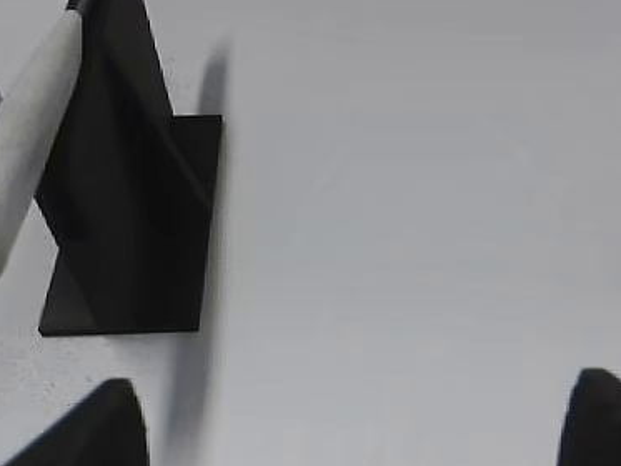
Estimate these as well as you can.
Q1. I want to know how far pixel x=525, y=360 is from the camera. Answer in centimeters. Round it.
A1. Maybe 38 cm.

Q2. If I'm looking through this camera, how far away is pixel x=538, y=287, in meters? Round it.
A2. Depth: 0.41 m.

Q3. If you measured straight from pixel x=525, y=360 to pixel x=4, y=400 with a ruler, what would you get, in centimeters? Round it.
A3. ~24 cm

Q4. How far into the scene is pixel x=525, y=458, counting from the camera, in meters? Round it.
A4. Its depth is about 0.35 m.

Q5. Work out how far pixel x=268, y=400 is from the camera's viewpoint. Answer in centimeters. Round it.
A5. Pixel x=268, y=400 sits about 38 cm away.

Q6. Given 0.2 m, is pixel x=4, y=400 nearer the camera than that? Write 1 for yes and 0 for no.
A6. 0

